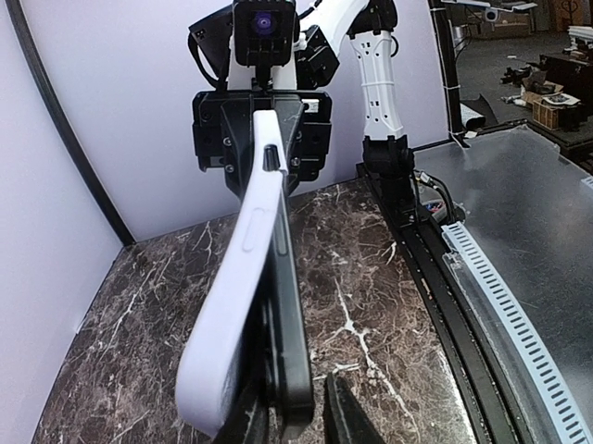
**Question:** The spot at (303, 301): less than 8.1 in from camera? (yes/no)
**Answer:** No.

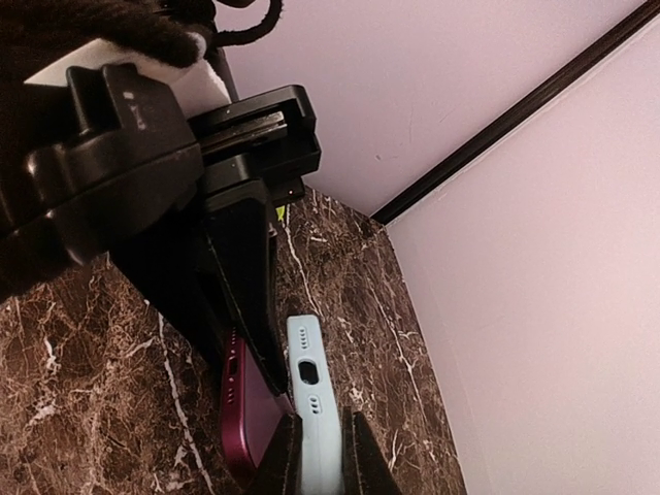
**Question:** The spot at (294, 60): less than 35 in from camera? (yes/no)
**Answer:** Yes.

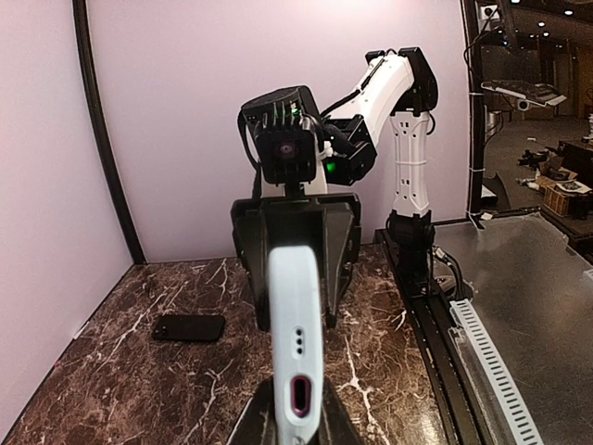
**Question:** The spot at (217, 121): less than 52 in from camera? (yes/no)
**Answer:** Yes.

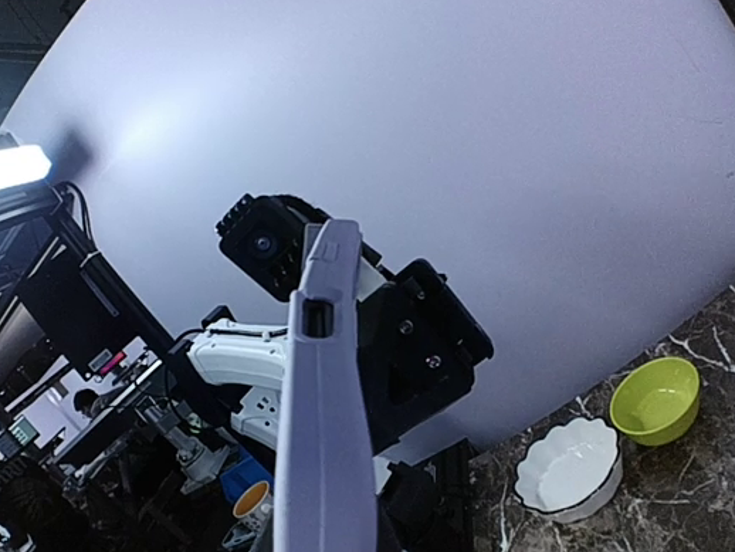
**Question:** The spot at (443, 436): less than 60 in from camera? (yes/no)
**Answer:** Yes.

